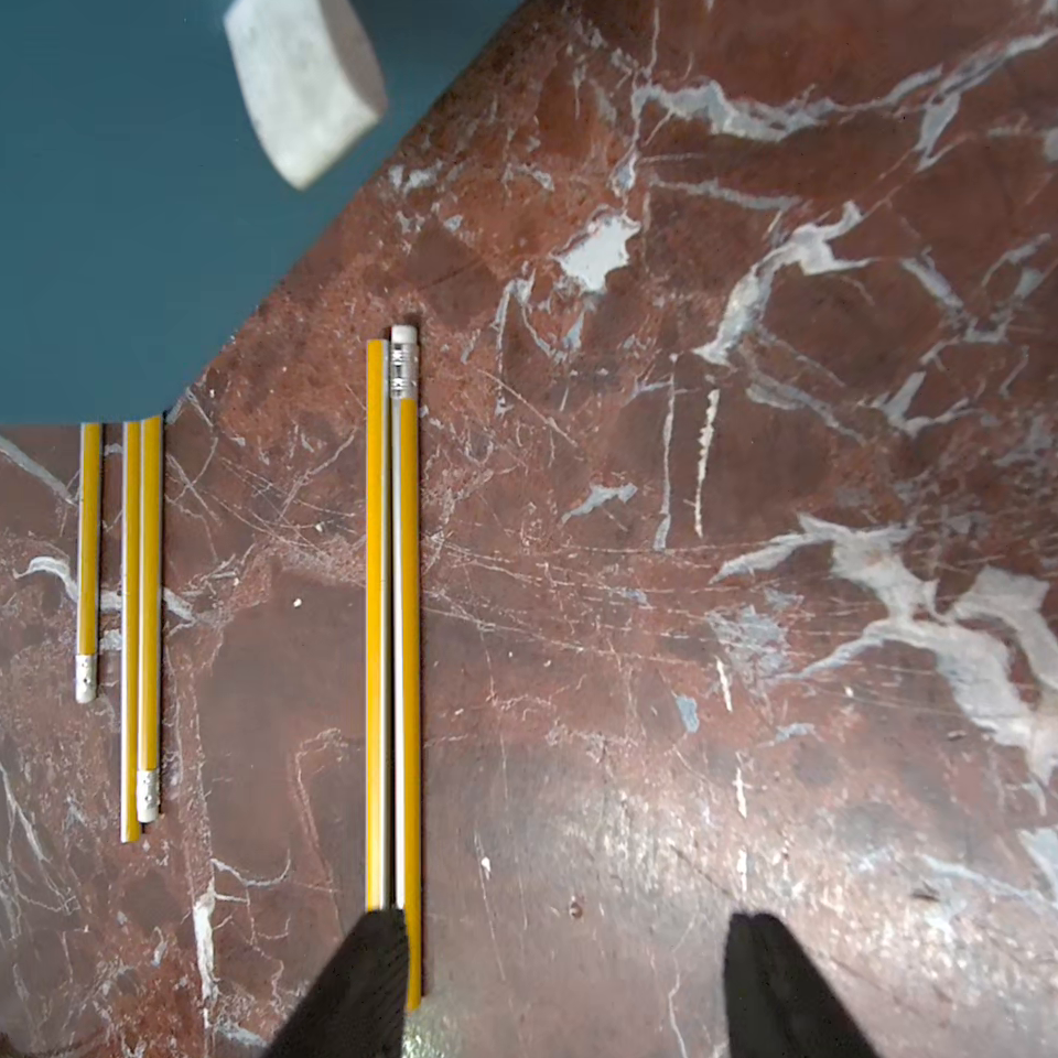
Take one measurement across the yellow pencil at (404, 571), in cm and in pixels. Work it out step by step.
Real span ≈ 19.0 cm
Edge pixels: (402, 325), (409, 1009)
Apparent span = √((409 − 402)² + (1009 − 325)²) = 684 px
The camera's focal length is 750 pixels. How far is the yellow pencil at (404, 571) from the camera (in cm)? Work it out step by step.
Distance = focal length × real span ÷ apparent span = 750 × 19.0 ÷ 684 = 20.8 cm
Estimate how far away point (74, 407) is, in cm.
14.2
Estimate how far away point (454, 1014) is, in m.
0.221
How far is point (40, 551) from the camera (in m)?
0.321
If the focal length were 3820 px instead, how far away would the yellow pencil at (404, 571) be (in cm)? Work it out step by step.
Distance = focal length × real span ÷ apparent span = 3820 × 19.0 ÷ 684 = 106.1 cm
